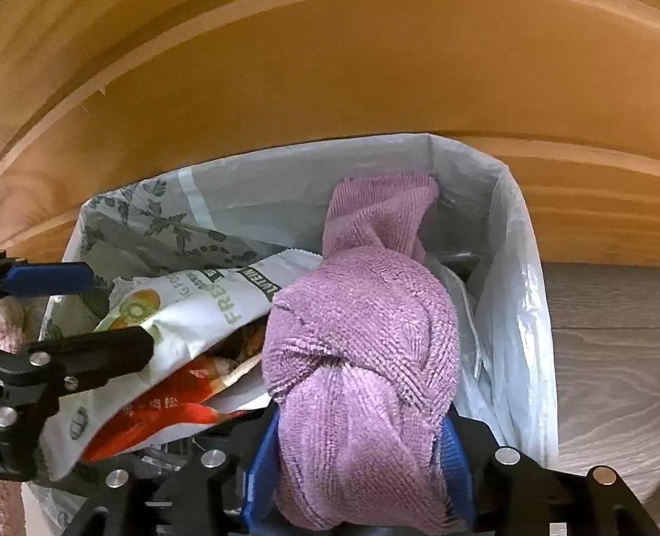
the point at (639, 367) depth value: 19.5 centimetres
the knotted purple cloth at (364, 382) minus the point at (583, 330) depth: -14.0 centimetres
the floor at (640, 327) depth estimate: 20.7 centimetres
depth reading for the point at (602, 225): 16.2 centimetres
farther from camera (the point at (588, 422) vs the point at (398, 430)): the point at (588, 422)
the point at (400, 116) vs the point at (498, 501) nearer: the point at (498, 501)
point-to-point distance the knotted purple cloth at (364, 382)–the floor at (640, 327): 29.5 centimetres
